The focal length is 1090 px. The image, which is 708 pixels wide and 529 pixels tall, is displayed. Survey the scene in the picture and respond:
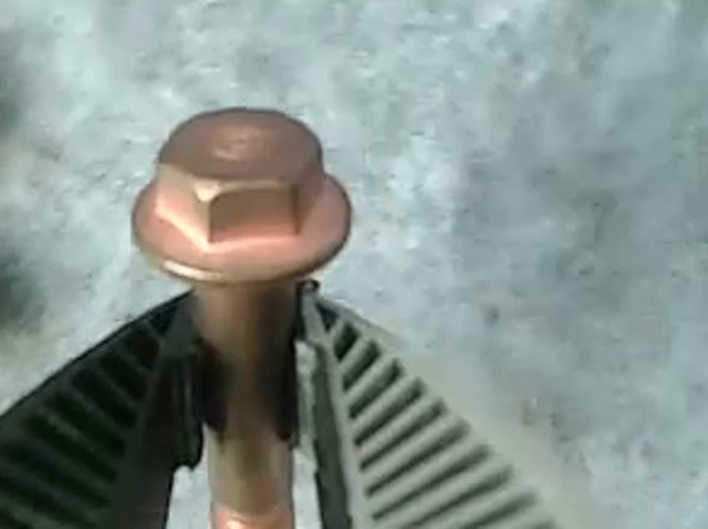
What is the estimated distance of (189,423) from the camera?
0.402ft

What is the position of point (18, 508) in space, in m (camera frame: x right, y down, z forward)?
(-0.029, 0.021, 0.094)

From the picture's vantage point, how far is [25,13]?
0.14 m

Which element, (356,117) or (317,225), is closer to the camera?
(317,225)

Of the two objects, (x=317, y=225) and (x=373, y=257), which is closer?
(x=317, y=225)

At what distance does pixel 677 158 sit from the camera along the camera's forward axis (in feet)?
0.48

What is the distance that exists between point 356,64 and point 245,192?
0.154 feet

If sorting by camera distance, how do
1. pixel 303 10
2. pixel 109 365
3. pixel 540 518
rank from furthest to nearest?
pixel 303 10 → pixel 109 365 → pixel 540 518

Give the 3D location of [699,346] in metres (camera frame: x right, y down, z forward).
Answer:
(0.048, 0.011, 0.156)

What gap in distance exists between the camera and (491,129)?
5.73 inches

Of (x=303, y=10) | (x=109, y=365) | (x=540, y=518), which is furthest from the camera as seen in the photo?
(x=303, y=10)

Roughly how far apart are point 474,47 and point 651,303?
0.04 meters

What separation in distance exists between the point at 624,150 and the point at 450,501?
6.7cm

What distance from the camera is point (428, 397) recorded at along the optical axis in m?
0.11

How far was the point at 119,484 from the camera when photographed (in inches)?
3.85

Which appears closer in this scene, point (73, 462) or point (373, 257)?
point (73, 462)

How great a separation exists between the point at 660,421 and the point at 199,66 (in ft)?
0.27

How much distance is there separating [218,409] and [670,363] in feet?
0.22

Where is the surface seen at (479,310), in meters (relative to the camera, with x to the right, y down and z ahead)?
(0.018, 0.006, 0.156)

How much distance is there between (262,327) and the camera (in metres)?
0.12

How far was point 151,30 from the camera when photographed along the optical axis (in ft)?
0.47

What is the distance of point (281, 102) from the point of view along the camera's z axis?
0.15 metres

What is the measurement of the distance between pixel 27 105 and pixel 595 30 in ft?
0.25
